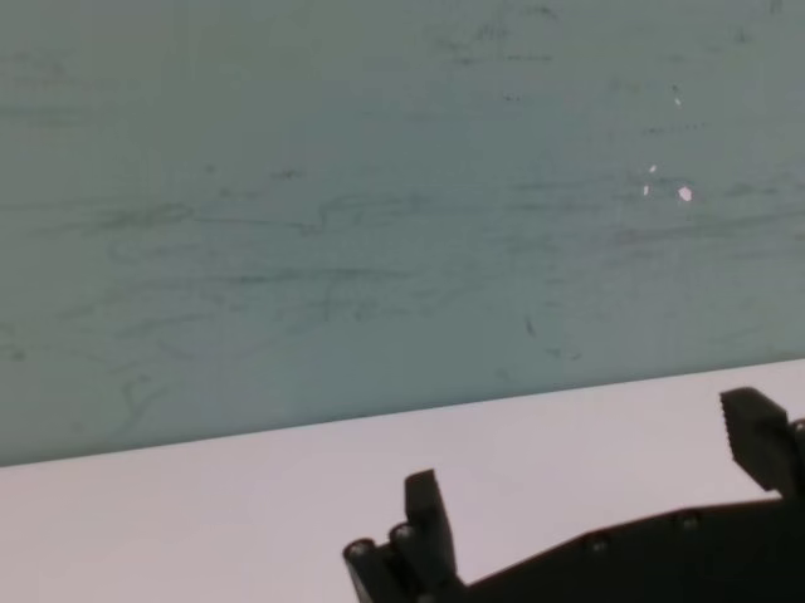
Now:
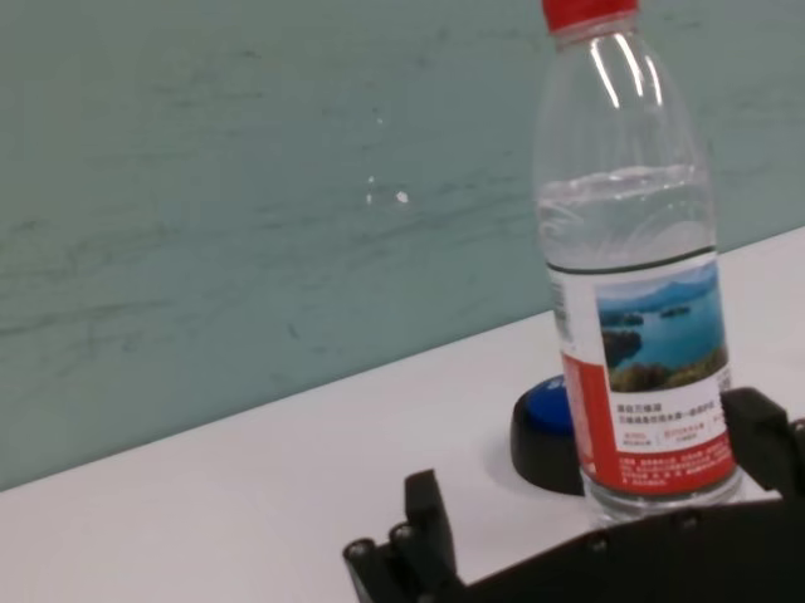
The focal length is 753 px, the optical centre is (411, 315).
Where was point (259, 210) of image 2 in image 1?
[520, 189]
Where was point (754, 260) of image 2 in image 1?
out of view
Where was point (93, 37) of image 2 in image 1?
out of view
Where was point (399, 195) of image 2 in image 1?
[682, 191]
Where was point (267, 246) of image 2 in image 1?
[520, 230]
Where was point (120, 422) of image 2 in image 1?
[338, 390]
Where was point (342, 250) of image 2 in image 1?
[602, 246]
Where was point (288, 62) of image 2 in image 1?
[585, 24]
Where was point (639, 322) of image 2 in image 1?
out of view
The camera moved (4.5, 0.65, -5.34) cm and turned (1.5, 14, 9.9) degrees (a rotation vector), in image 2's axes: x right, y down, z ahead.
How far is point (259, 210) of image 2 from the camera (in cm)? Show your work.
Match in image 1: (520, 189)
Lens distortion: small
Corrected for the turn = (520, 189) rotated by (-1.5, -14, -9.9) degrees = (314, 209)
Disparity in x = 314 − 259 = 55 px
Pixels from centre = 314 − 411 = -97 px
Depth = (focal length × move right − pixels from centre × move ahead) ÷ disparity = (753 × 4.5 − (-97) × (-5.34)) ÷ 55 = (3388.5 − 517.98) ÷ 55 = 2870.52 ÷ 55 = 52.2 cm
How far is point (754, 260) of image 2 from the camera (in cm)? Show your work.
Match in image 1: out of view, so can't triangulate
Depth ≈ 66.6 cm
